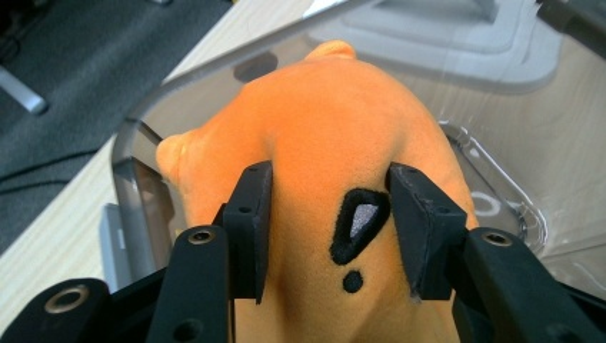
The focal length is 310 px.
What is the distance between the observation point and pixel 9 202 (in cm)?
108.1

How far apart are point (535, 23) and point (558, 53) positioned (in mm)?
42

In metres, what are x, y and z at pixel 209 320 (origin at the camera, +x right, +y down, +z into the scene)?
(-0.015, 0.024, 0.049)

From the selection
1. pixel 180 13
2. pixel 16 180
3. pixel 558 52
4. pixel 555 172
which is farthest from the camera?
pixel 180 13

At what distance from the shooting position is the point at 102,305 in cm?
5.6

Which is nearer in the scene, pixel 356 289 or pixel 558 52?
pixel 356 289

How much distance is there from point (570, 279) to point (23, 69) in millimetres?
1972

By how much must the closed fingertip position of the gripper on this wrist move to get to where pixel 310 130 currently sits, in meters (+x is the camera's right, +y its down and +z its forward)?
(-0.006, -0.024, 0.012)

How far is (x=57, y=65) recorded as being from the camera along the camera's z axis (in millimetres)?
1398

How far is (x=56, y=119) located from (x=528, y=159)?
154.7 cm

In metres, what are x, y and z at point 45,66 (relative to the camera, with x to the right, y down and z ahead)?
(-1.178, -0.481, 1.405)

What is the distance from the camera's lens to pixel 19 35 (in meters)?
1.55

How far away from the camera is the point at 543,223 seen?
216 mm

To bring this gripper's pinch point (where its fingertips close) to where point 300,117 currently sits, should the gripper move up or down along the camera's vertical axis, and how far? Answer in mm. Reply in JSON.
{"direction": "up", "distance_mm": 30}

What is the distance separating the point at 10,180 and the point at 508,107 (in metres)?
1.51

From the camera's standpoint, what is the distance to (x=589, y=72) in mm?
266

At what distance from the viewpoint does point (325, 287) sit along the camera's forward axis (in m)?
0.10

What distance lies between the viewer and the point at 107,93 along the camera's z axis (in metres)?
1.26

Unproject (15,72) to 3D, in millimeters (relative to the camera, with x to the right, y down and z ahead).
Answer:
(-1322, -457, 1416)

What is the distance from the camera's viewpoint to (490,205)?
0.746 feet

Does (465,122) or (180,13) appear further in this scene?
(180,13)

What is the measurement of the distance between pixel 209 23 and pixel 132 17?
0.42 m

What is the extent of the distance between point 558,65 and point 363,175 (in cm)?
28.4

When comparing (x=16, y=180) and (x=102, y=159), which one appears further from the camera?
(x=16, y=180)

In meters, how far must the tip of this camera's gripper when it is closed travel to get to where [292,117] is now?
0.04

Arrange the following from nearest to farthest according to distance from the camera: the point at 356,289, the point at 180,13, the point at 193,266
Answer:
the point at 193,266, the point at 356,289, the point at 180,13

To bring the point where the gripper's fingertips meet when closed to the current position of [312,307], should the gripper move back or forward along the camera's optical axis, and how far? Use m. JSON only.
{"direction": "back", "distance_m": 0.018}
